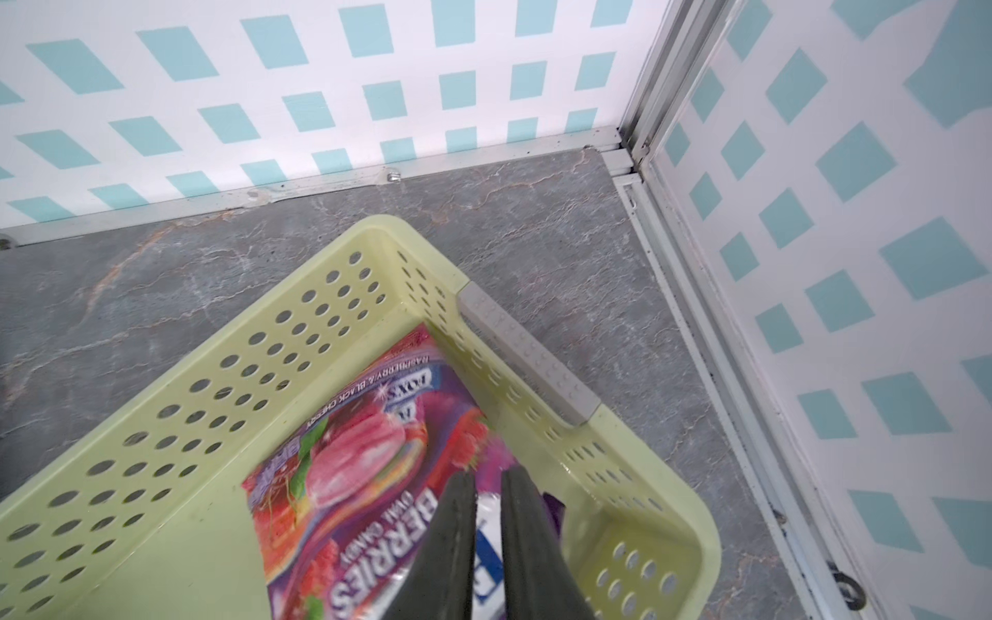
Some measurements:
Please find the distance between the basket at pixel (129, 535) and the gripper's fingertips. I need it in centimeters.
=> 22.3 centimeters.
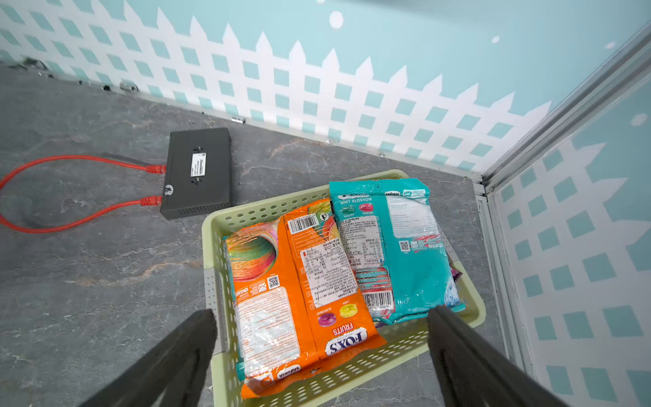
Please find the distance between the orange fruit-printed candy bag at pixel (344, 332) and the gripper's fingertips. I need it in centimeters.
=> 15.4 centimeters.
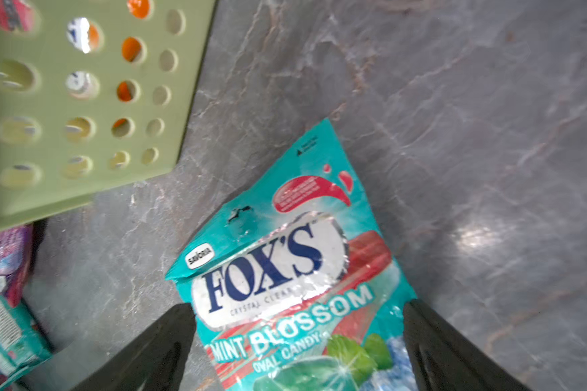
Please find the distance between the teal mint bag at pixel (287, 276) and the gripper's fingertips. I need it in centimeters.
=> 1.9 centimeters.
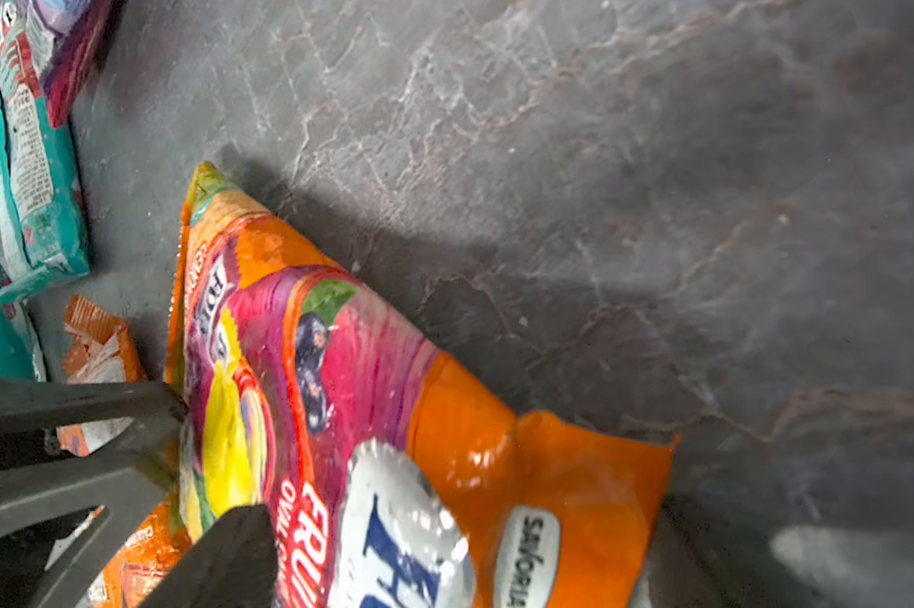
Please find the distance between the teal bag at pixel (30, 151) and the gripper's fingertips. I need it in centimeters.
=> 31.5 centimeters.
